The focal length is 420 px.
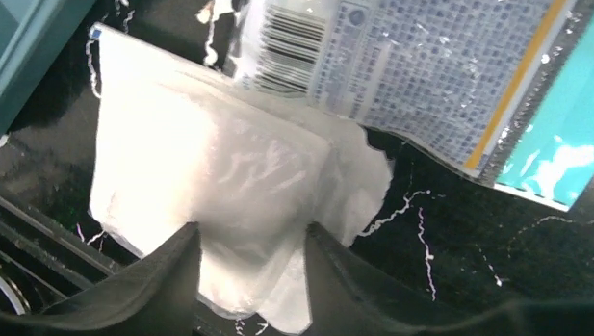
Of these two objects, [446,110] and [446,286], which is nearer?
[446,110]

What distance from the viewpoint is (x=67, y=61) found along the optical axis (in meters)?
0.16

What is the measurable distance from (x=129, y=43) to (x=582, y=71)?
13.1 cm

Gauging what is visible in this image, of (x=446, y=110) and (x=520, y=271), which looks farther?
(x=520, y=271)

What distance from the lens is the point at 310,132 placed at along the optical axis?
122mm

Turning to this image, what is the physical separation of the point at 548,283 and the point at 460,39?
80 mm

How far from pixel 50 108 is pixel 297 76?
0.12 metres

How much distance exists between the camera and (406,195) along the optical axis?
0.13 metres

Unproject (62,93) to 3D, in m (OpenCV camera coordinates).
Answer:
(-0.099, -0.031, 0.167)

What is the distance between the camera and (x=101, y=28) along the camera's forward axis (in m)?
0.14

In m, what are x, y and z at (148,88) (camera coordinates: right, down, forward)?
(-0.051, -0.027, 0.138)

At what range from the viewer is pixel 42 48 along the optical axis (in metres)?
0.14

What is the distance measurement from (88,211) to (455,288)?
0.536 feet

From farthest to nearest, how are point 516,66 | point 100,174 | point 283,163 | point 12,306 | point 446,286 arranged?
1. point 12,306
2. point 100,174
3. point 446,286
4. point 283,163
5. point 516,66

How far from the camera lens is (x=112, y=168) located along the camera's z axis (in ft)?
0.52

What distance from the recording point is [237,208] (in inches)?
5.34

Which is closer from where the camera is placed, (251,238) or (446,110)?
(446,110)

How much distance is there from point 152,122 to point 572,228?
13.0cm

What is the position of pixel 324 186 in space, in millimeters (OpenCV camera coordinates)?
(8, 6, 128)

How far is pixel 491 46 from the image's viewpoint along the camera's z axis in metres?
0.10

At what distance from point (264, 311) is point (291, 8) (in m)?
0.12

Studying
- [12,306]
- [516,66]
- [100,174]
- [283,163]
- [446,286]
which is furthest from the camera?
[12,306]

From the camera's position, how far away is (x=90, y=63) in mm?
155
